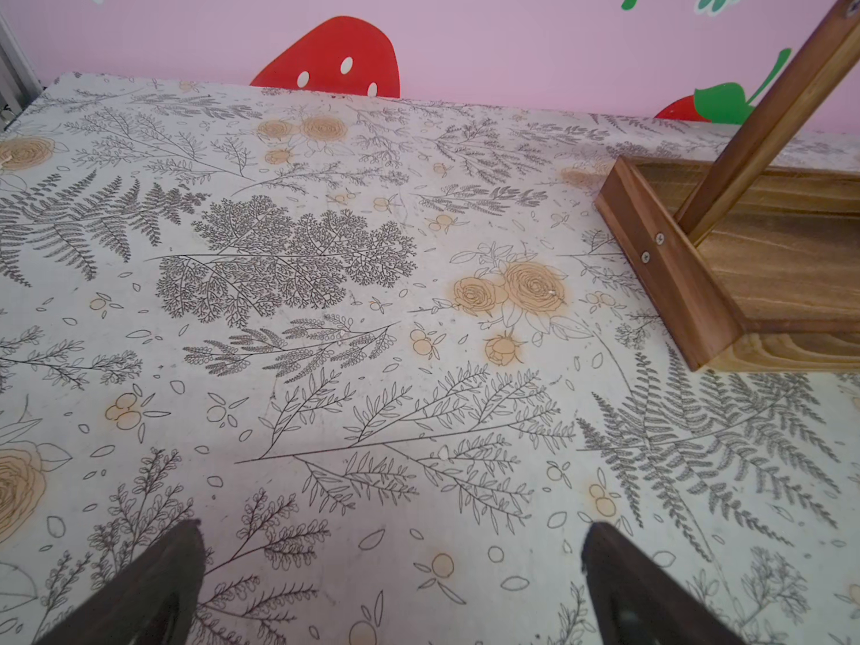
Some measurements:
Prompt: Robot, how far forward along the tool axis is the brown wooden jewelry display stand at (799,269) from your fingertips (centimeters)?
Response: 18.6 cm

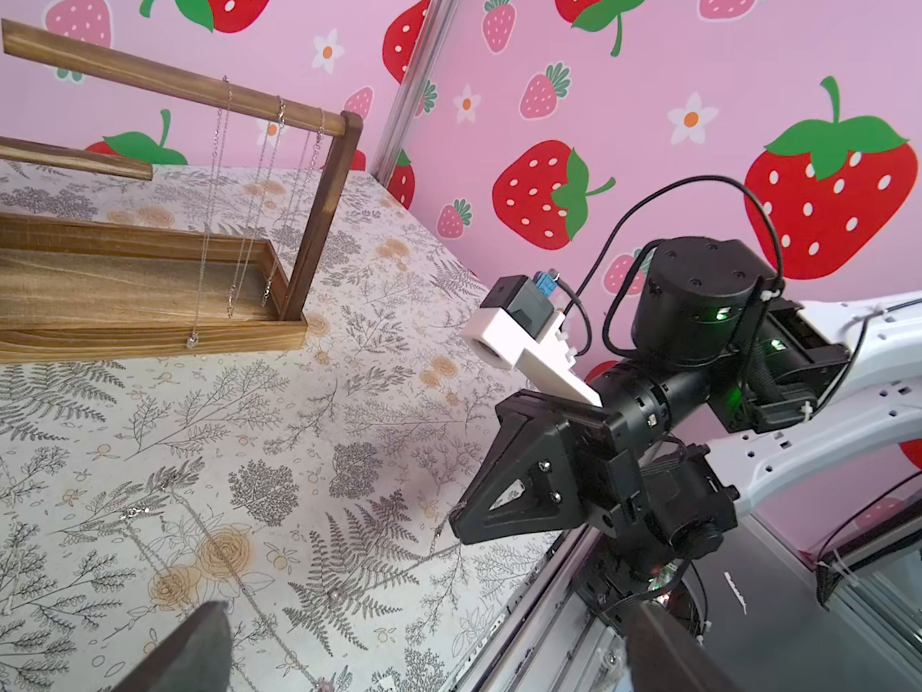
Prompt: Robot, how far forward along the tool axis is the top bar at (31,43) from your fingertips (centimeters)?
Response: 26.4 cm

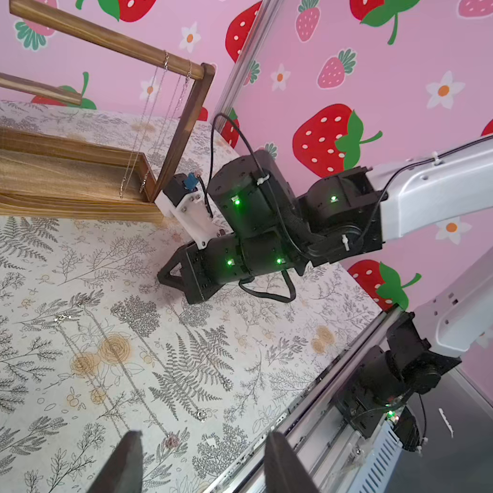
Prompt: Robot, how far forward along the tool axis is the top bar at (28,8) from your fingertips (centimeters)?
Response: 30.4 cm

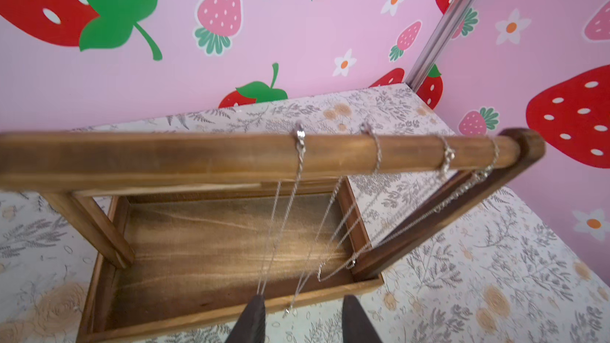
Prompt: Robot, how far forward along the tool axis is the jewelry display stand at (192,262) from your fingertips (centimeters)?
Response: 14.3 cm

